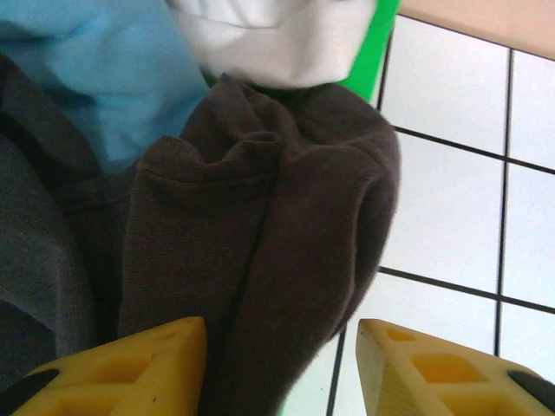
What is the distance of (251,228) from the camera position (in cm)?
10.3

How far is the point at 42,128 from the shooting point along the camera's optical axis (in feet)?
0.363

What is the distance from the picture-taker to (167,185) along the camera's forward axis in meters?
0.098

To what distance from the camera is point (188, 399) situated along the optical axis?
3.06 inches

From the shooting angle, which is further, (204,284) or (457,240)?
(457,240)

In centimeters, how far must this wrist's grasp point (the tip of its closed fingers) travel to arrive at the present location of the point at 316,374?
12.1

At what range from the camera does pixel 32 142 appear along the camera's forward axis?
0.111 metres

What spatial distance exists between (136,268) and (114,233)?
0.025m

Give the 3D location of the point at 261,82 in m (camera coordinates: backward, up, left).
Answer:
(-0.141, 0.053, 0.006)

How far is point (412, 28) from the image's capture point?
0.263m

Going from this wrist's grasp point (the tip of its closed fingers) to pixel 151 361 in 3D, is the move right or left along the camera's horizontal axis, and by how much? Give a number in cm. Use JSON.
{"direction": "left", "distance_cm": 2.6}

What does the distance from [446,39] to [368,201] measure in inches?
9.52

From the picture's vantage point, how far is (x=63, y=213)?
113 mm

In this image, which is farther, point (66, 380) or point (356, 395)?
point (356, 395)

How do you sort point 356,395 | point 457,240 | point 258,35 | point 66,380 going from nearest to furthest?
point 66,380 → point 258,35 → point 356,395 → point 457,240

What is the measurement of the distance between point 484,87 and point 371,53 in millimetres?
177

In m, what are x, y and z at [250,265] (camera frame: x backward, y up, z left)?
(-0.100, -0.016, 0.008)

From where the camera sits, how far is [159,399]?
0.198 feet

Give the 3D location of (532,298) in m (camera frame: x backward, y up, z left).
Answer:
(-0.224, -0.058, -0.169)

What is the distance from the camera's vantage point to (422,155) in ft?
0.783

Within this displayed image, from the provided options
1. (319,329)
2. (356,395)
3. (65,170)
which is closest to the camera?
(319,329)

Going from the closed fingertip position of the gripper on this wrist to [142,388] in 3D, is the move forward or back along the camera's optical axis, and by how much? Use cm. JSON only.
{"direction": "back", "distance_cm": 3.5}

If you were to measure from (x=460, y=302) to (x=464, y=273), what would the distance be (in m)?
0.019

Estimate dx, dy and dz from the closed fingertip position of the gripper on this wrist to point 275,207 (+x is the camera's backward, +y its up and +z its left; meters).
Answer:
(-0.010, 0.035, 0.002)

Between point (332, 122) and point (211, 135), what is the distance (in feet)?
0.142

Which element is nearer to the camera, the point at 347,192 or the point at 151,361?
the point at 151,361

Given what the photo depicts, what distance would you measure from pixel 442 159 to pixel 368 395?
20.0cm
